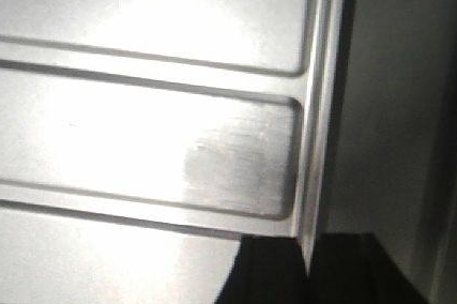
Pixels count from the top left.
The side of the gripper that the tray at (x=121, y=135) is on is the left.
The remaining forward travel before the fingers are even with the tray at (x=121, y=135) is 4.7cm.
